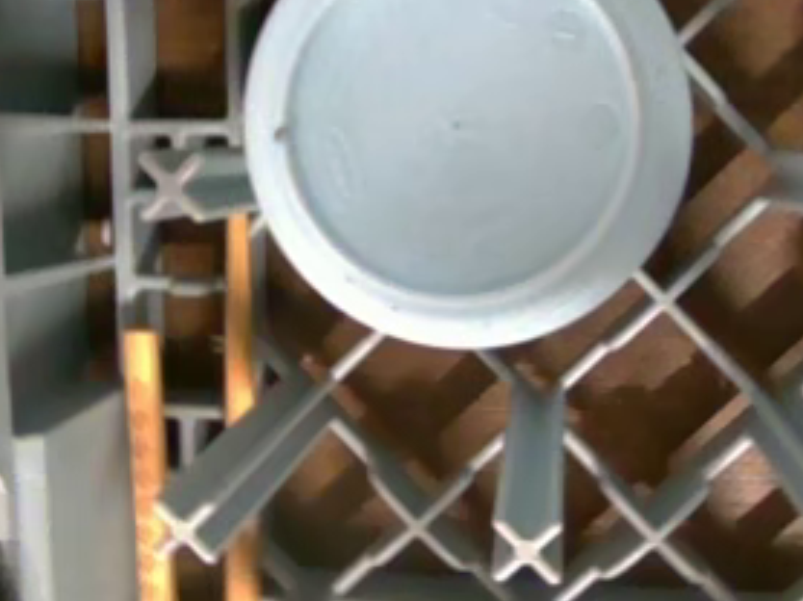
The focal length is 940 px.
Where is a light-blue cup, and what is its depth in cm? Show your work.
Position in the image: (466, 117)
Edges: (246, 122), (691, 122)
Apparent size = 691 − 246 = 445 px
True size ≈ 5.5 cm
Distance = focal length × true size / apparent size = 940 × 5.5 / 445 = 11.6 cm
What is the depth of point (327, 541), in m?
0.240
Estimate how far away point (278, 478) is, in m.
0.179
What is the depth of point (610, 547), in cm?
21.5
